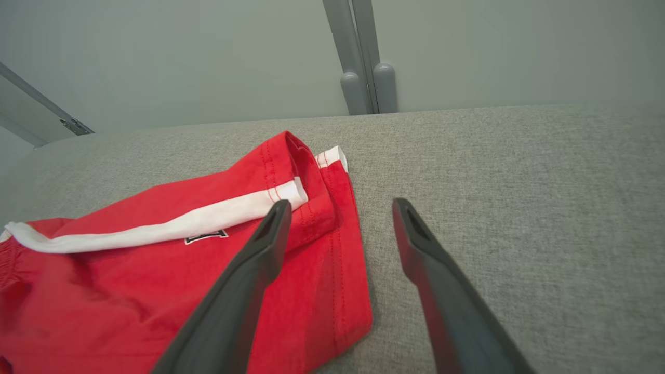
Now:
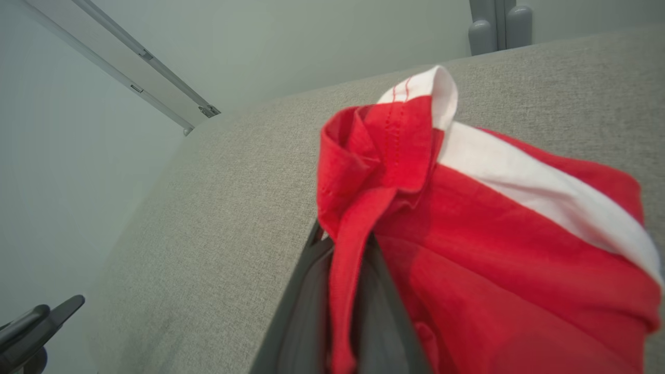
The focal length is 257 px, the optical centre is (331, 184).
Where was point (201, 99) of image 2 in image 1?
[62, 112]
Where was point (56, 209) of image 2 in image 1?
out of view
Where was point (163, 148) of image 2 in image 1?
[3, 170]
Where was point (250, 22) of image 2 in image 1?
[113, 36]
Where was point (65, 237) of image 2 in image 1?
out of view
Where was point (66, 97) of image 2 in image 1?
out of view
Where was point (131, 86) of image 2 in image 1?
out of view
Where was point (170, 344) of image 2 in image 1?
out of view
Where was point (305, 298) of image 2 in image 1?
on the gripper
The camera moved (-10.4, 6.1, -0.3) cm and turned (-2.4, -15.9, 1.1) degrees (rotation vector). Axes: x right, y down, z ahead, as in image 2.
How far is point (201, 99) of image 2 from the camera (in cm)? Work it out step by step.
Match in image 1: (62, 112)
Lens distortion: too large to triangulate
Estimated depth ≈ 86.7 cm
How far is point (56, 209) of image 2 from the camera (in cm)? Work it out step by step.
Match in image 1: out of view, so can't triangulate
Estimated depth ≈ 59.0 cm
